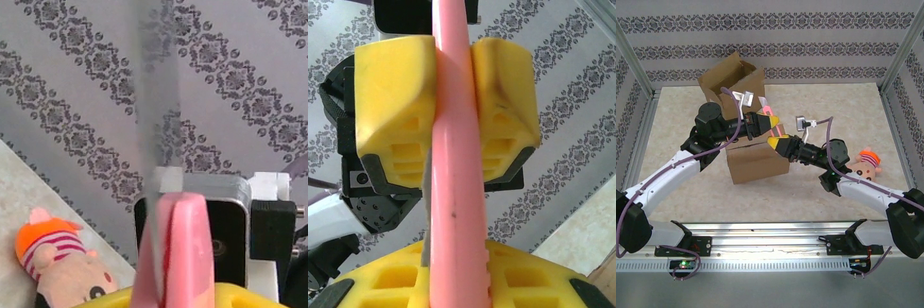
Prompt: Could you estimate how far the point at (126, 78) is from the camera in millimetres?
Response: 700 mm.

Prompt: Could you estimate how far the point at (14, 4) is from the camera in millimetres?
Response: 711 mm.

Prompt: Could you estimate how far the point at (272, 262) is from the camera in millimetres?
Response: 157 mm.

